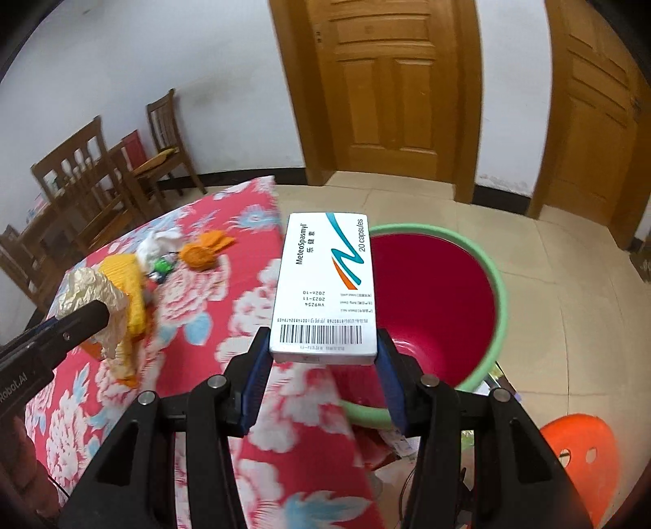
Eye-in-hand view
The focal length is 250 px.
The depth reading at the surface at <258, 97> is 1.183m.
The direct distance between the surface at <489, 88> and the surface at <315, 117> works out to 0.952m.
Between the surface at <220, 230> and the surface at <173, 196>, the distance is 2.163m.
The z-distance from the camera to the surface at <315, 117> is 1.238m.
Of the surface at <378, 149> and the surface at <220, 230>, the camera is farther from the surface at <378, 149>.
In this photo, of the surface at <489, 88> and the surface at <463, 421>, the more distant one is the surface at <489, 88>.
